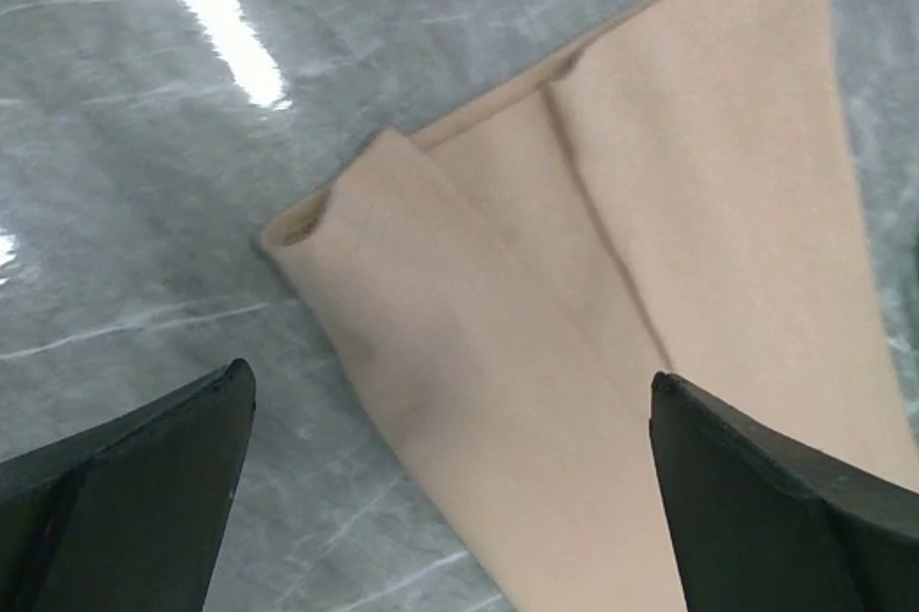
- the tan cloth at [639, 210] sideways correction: right 7cm
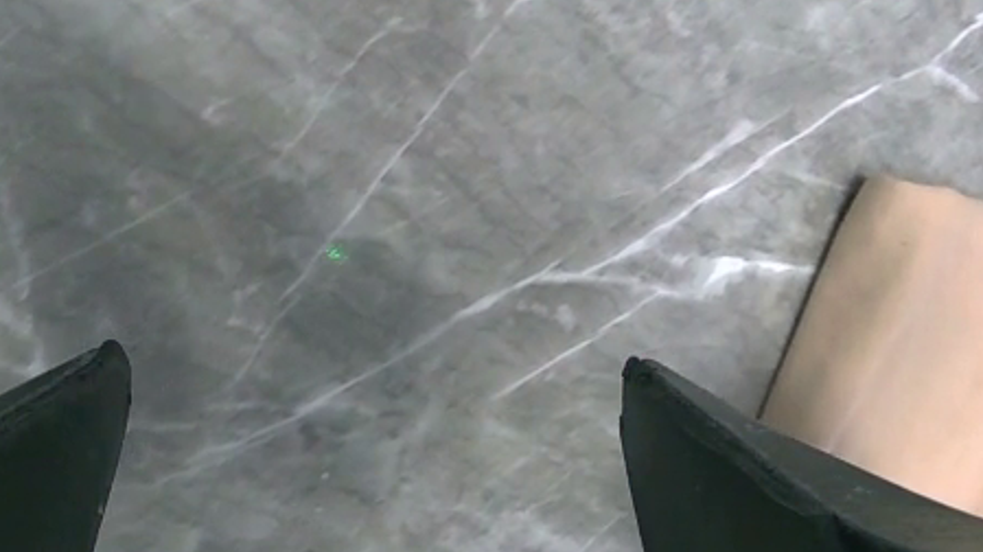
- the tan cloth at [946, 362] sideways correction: right 20cm
